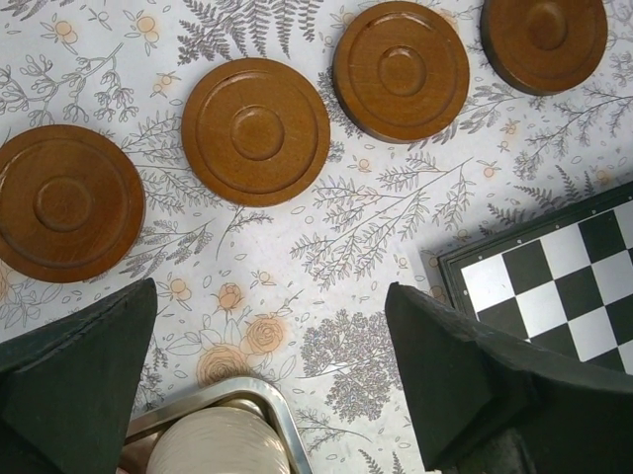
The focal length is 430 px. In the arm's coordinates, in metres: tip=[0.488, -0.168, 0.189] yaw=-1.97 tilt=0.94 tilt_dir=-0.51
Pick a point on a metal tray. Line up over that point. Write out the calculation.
Metal tray: pixel (241, 392)
Spot straight below the gripper: (239, 278)
Gap right in the image ~ 0.002 m
Gap up in the image ~ -0.083 m
Image right, in the arm's axes = (cos(yaw), sin(yaw)) = (cos(-1.97), sin(-1.97)) = (-0.389, -0.921)
Image up, in the arm's axes = (-sin(yaw), cos(yaw)) = (0.921, -0.389)
Move = gap right * image right + gap up * image up = 0.002 * (-0.389, -0.921) + (-0.083) * (0.921, -0.389) = (-0.077, 0.030) m
Goal = tip + move = (0.488, -0.168) + (-0.077, 0.030) = (0.411, -0.138) m
Length of the move = sqrt((-0.077)**2 + 0.030**2) = 0.083 m
Lined up to begin with (within 0.02 m)? 0.083 >= 0.02, so no
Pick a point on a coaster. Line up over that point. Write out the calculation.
Coaster: pixel (60, 192)
Spot straight below the gripper: (239, 278)
Gap right in the image ~ -0.125 m
Gap up in the image ~ 0.060 m
Image right, in the arm's axes = (cos(yaw), sin(yaw)) = (cos(-1.97), sin(-1.97)) = (-0.389, -0.921)
Image up, in the arm's axes = (-sin(yaw), cos(yaw)) = (0.921, -0.389)
Move = gap right * image right + gap up * image up = -0.125 * (-0.389, -0.921) + 0.060 * (0.921, -0.389) = (0.104, 0.092) m
Goal = tip + move = (0.488, -0.168) + (0.104, 0.092) = (0.592, -0.076) m
Length of the move = sqrt(0.104**2 + 0.092**2) = 0.139 m
Lined up to begin with (within 0.02 m)? 0.139 >= 0.02, so no
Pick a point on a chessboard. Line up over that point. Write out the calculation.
Chessboard: pixel (576, 280)
Spot straight below the gripper: (239, 278)
Gap right in the image ~ 0.267 m
Gap up in the image ~ -0.002 m
Image right, in the arm's axes = (cos(yaw), sin(yaw)) = (cos(-1.97), sin(-1.97)) = (-0.389, -0.921)
Image up, in the arm's axes = (-sin(yaw), cos(yaw)) = (0.921, -0.389)
Move = gap right * image right + gap up * image up = 0.267 * (-0.389, -0.921) + (-0.002) * (0.921, -0.389) = (-0.106, -0.245) m
Goal = tip + move = (0.488, -0.168) + (-0.106, -0.245) = (0.382, -0.413) m
Length of the move = sqrt((-0.106)**2 + (-0.245)**2) = 0.267 m
Lined up to begin with (within 0.02 m)? 0.267 >= 0.02, so no
